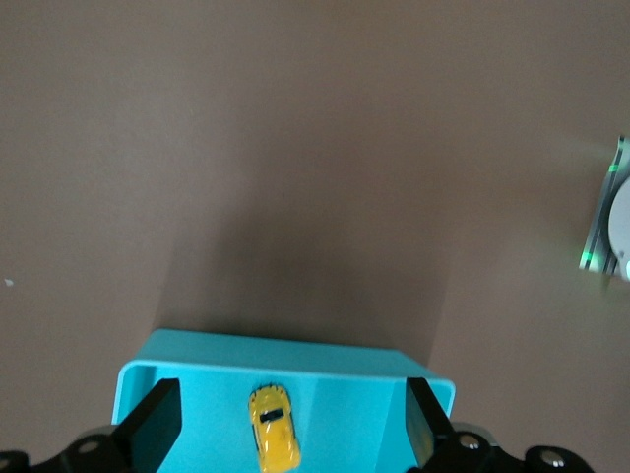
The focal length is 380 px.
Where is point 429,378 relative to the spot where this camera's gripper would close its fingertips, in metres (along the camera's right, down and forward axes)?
(0.121, 0.074, 0.212)

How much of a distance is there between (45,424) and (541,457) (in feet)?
1.455

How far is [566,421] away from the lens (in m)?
0.555

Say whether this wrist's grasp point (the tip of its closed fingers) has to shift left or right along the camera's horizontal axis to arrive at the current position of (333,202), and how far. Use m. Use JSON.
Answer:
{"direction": "right", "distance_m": 0.027}

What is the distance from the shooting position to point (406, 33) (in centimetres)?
42.4

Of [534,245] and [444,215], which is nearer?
[444,215]

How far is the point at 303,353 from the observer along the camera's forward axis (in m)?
0.388

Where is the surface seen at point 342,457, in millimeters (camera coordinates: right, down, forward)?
(29, 259, 453)

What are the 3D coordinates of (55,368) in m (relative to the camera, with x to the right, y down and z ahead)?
(-0.256, 0.124, 0.368)

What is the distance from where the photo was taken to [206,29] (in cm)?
36.9

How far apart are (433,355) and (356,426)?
129 millimetres

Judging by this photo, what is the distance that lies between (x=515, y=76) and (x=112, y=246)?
50.0cm

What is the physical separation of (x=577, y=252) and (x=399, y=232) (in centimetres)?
27.6

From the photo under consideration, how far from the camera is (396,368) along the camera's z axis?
0.393 m

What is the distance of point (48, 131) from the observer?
1.130 ft

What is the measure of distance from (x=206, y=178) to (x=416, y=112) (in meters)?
0.248

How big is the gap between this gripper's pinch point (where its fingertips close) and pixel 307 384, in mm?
282

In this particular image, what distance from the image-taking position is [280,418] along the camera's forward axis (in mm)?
390

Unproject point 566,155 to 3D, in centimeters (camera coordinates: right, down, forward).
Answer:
(32.9, -11.3, 50.1)

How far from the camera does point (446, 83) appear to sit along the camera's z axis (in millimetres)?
443

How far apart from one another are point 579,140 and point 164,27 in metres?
0.519

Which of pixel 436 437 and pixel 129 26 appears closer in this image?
pixel 436 437

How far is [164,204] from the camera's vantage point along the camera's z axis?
0.378m

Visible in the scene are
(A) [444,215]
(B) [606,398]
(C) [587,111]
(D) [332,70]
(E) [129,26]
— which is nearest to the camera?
(E) [129,26]

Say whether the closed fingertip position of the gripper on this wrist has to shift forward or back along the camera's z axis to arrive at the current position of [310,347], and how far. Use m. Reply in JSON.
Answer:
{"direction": "forward", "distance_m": 0.247}

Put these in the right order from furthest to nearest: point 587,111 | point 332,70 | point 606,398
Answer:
point 606,398 > point 587,111 > point 332,70

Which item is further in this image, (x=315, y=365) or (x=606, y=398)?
(x=606, y=398)
